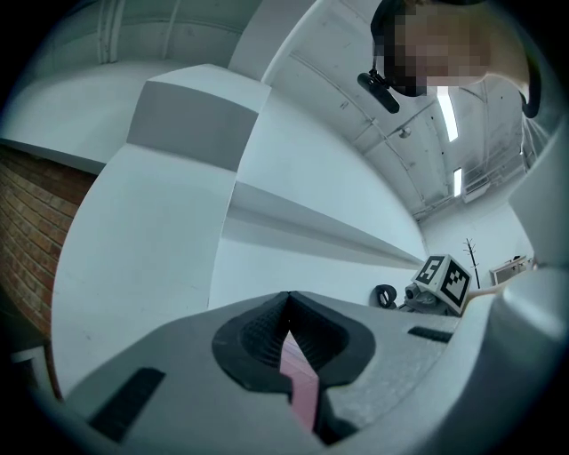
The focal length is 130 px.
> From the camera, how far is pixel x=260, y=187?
From the look of it, pixel x=260, y=187 is 47.1 centimetres from the camera.
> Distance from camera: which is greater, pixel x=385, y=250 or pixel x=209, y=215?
Checking pixel x=385, y=250 against pixel x=209, y=215, the farther from the camera turns out to be pixel x=385, y=250.
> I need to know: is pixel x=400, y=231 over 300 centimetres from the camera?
no
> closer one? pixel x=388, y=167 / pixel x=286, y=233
Weighing pixel x=388, y=167 against pixel x=286, y=233 for camera distance, the nearer is pixel x=286, y=233.
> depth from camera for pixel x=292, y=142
Pixel x=292, y=142 is at a depth of 75.7 centimetres.
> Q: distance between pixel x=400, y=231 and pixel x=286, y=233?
Measured in 3D, the distance from pixel x=400, y=231 to pixel x=286, y=233 is 165.6 centimetres.
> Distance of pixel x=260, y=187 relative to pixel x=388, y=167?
Pixel x=388, y=167 and pixel x=260, y=187 are 278.3 centimetres apart.
